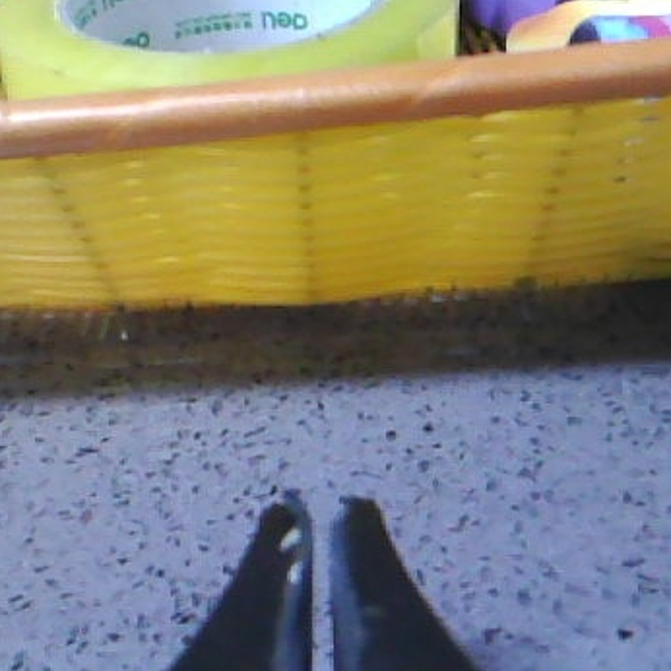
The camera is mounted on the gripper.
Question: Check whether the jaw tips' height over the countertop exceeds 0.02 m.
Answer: Yes

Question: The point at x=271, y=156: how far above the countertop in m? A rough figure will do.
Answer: 0.06 m

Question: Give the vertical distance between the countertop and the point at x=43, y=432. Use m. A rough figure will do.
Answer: 0.00 m

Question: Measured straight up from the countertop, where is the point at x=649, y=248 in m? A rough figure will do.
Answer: 0.02 m

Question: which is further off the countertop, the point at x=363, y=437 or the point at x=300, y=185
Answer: The point at x=300, y=185

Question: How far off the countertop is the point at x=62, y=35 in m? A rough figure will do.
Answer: 0.06 m

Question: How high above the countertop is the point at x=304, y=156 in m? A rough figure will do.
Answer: 0.06 m

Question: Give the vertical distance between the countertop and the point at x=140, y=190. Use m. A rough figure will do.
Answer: 0.05 m

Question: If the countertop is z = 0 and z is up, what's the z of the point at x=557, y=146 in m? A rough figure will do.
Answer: 0.06 m

